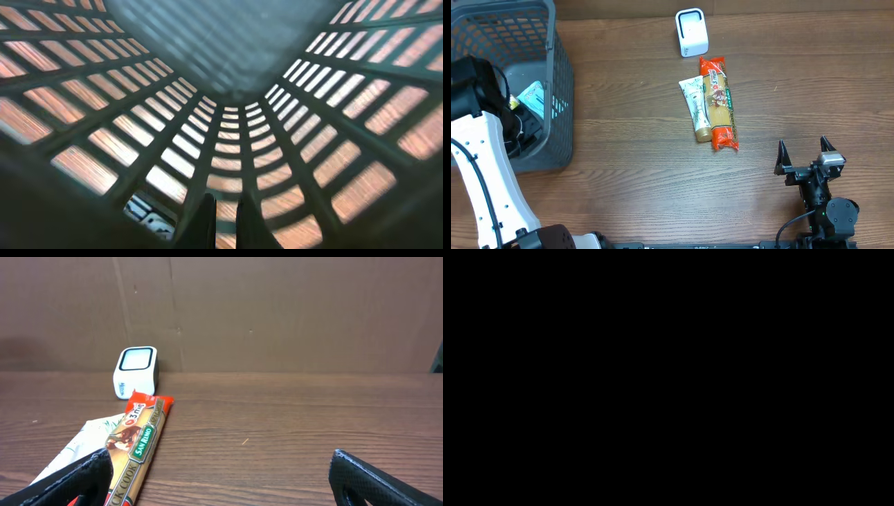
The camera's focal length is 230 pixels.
### Is the packet located at x=135, y=443 leftward or rightward of the gripper?
left

### Looking at this photo, what's the depth of the packet located at x=135, y=443? [metres]
about 0.324 metres

